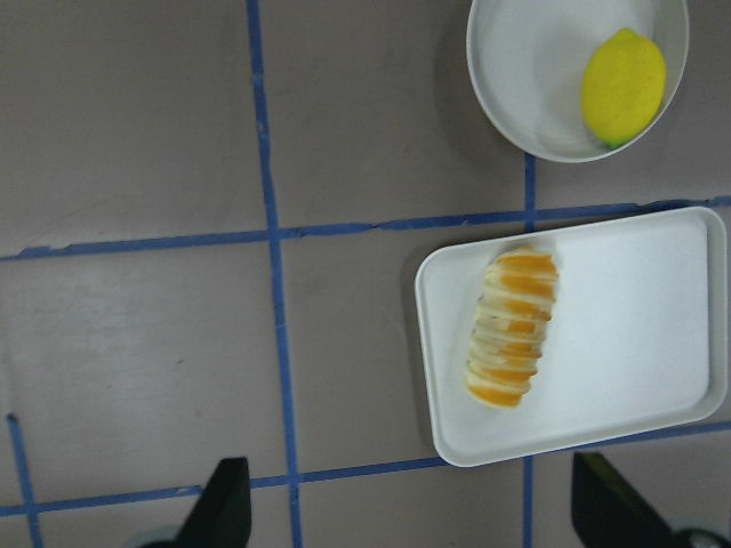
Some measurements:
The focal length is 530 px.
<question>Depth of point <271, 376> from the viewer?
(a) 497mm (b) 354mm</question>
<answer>a</answer>
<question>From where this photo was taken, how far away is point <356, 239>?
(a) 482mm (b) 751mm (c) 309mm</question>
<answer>a</answer>
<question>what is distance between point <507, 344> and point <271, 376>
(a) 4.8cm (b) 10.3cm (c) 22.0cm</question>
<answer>c</answer>
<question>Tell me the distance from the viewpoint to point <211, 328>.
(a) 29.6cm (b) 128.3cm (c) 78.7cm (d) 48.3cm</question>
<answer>d</answer>
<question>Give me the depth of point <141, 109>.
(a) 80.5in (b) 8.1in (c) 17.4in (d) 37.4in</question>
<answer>c</answer>
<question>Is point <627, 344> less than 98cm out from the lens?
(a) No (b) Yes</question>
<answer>b</answer>
